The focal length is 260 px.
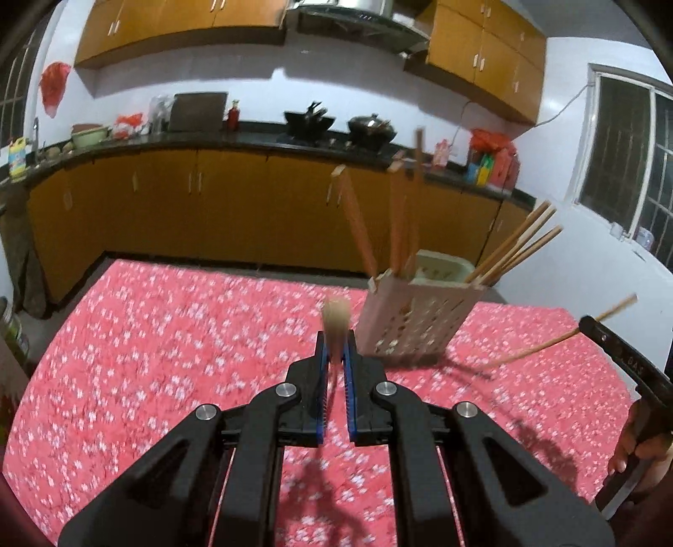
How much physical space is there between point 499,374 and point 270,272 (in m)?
1.409

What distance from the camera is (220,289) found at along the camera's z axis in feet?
1.275

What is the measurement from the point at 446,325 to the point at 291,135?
5.008 ft

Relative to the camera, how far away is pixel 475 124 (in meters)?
1.730

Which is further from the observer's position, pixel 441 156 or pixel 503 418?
pixel 441 156

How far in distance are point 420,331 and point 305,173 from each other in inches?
45.77

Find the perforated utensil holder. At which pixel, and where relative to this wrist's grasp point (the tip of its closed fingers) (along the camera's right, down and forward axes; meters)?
(414, 318), offset (0.089, 0.016, 0.152)

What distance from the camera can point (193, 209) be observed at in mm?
1256

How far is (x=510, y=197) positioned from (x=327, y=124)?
1429 millimetres

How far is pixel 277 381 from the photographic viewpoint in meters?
0.278

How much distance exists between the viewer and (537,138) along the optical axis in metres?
1.434

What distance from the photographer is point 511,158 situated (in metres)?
1.562

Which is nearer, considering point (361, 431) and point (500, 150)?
point (361, 431)

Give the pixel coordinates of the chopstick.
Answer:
(335,320)

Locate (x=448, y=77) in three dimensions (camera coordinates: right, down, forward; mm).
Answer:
(784, -1365, 1300)

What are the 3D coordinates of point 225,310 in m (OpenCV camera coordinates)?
(-0.161, 0.054, 0.354)

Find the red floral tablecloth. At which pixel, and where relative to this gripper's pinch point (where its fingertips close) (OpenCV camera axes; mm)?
(168, 337), offset (-221, 49, 153)

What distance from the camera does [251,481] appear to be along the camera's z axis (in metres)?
0.041

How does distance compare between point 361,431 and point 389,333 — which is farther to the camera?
point 389,333

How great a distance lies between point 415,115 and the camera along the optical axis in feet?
5.459
